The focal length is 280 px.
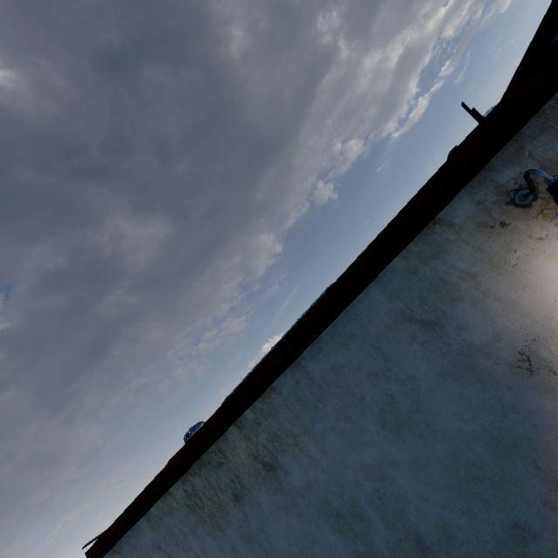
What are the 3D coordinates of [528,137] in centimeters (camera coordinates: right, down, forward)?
(202, -115, 226)

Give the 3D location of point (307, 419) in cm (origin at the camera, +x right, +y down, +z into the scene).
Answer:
(32, 158, 313)

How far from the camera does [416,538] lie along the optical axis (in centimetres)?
268

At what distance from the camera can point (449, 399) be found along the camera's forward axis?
2.54m

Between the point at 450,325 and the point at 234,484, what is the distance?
3.25m

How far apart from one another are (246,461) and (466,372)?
274 cm

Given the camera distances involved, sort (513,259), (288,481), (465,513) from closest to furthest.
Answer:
(513,259)
(465,513)
(288,481)

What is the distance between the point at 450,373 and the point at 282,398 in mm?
1769

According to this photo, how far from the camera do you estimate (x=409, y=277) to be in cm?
266

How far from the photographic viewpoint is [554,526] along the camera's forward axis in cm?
225

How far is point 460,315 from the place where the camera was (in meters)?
2.49

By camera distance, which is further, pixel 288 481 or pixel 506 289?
pixel 288 481

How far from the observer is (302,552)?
3.19 metres

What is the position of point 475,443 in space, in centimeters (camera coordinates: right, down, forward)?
(173, 145, 246)

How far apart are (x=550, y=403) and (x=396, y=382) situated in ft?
3.75

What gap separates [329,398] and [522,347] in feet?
5.88

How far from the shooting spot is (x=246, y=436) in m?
3.49

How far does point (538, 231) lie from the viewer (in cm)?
225

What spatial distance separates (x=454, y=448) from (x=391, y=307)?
137cm

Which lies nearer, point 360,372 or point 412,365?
point 412,365

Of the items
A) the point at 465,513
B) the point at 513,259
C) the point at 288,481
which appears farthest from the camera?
the point at 288,481

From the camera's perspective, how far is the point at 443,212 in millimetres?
2525

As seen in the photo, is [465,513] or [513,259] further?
[465,513]
